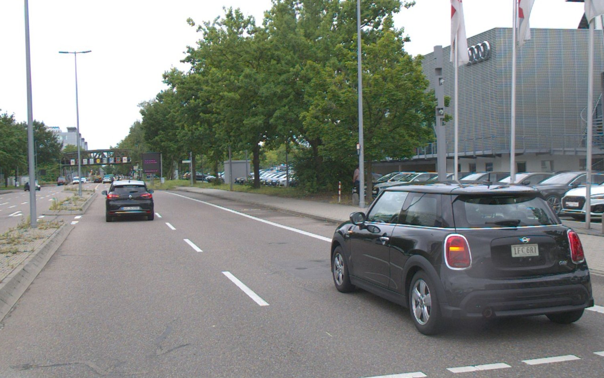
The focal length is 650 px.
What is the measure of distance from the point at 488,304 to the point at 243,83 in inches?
1122

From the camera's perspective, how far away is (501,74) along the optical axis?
50539mm

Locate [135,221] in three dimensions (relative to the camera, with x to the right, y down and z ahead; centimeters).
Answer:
(-618, 116, 2390)

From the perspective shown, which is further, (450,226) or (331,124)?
(331,124)

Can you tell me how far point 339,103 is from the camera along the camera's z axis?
26.5 meters

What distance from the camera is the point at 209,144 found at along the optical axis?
66204 mm

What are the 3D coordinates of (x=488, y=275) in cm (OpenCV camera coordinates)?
(158, 69, 553)

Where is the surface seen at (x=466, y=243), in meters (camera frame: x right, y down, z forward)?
(1.43, 0.45, 5.68)

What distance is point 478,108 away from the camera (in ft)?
175

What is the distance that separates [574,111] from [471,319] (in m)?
51.5

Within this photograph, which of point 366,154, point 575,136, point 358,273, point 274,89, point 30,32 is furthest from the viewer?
point 575,136

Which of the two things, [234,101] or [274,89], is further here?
[234,101]

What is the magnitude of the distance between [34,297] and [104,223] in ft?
49.2

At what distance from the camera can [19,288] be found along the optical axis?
349 inches

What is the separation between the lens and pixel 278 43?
35524 millimetres

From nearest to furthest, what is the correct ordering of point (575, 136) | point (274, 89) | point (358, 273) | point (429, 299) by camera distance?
point (429, 299) → point (358, 273) → point (274, 89) → point (575, 136)

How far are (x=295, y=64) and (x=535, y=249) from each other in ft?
95.3

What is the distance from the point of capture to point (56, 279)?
1031 cm

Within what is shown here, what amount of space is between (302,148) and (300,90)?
567 cm

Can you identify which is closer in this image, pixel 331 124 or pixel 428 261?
pixel 428 261

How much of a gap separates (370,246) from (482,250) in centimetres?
223

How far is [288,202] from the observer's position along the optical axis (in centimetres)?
3258

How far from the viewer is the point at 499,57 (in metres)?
50.5
